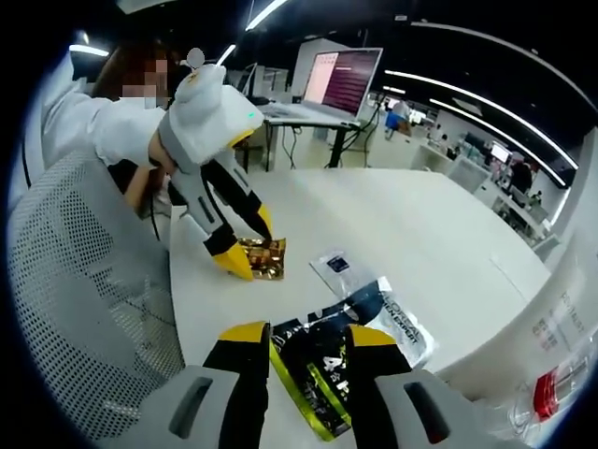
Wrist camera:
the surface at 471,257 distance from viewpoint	12.5 inches
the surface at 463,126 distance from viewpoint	126.4 inches
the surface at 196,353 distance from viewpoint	5.1 inches
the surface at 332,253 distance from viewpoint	10.3 inches
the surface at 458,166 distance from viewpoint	49.3 inches
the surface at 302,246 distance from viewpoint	10.3 inches
